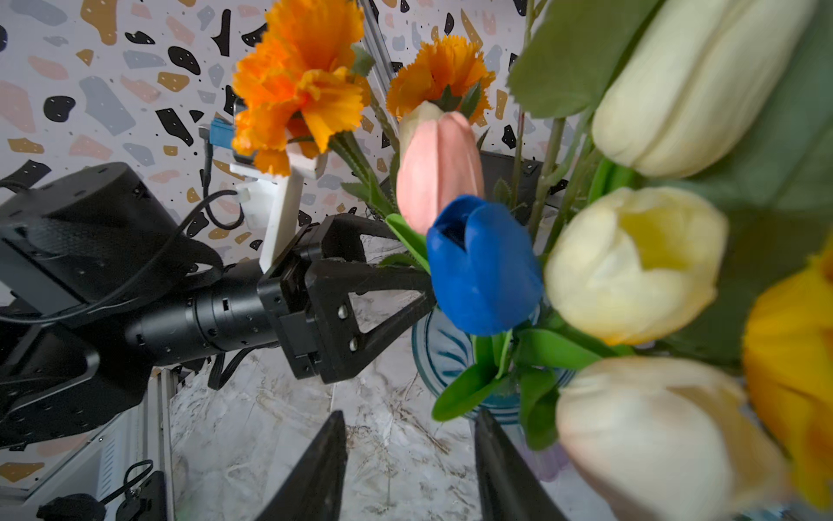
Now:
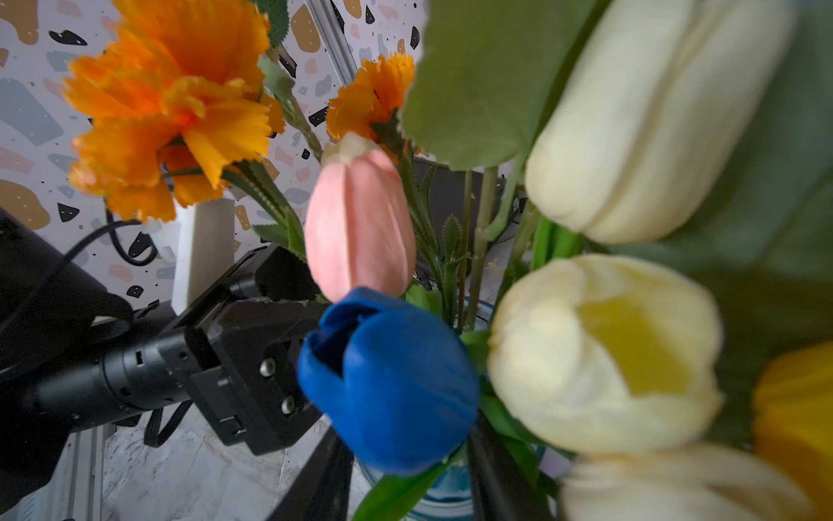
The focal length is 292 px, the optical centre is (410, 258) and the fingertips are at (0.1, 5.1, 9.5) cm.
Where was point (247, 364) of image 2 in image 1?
[330, 306]
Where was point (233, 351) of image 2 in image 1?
[322, 295]
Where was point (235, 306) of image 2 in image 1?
[319, 262]
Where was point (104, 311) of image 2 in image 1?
[209, 260]
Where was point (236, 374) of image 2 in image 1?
[321, 313]
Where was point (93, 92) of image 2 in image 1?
[255, 85]
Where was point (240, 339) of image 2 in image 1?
[327, 286]
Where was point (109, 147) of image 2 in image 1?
[260, 121]
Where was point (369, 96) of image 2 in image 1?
[427, 74]
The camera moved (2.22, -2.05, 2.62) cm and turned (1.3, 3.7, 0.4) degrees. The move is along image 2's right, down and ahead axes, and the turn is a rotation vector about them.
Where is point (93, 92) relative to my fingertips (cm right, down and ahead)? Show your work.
In image 1: (255, 85)
Lens distortion: small
Corrected for the turn = (255, 85) rotated by (-1.3, -3.7, -0.4) degrees = (231, 89)
Shift in x = 231 - 93 = 138 px
Pixels from centre = 231 - 410 = -179 px
Depth = (focal length · move right - pixels from centre · move ahead) / shift = (292 · 2.22 - (-179) · 2.62) / 138 = (648.24 - (-468.98)) / 138 = 1117.22 / 138 = 8.1 cm
Right of the camera ≈ -8.9 cm
Down from the camera ≈ -4.3 cm
Offset = (right, down, depth) - fingertips = (-8.9, -4.3, 8.1) - (0.1, 5.1, 9.5) = (-9.0, -9.4, -1.4) cm
Between the fingers? no
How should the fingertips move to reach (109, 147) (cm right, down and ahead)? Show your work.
In image 1: (260, 121)
Lens distortion: small
Corrected for the turn = (260, 121) rotated by (-1.3, -3.7, -0.4) degrees = (236, 125)
Shift in x = 236 - 109 = 127 px
Pixels from centre = 236 - 410 = -174 px
Depth = (focal length · move right - pixels from centre · move ahead) / shift = (292 · 2.22 - (-174) · 2.62) / 127 = (648.24 - (-455.88)) / 127 = 1104.12 / 127 = 8.7 cm
Right of the camera ≈ -9.0 cm
Down from the camera ≈ -3.1 cm
Offset = (right, down, depth) - fingertips = (-9.0, -3.1, 8.7) - (0.1, 5.1, 9.5) = (-9.1, -8.2, -0.8) cm
Between the fingers? no
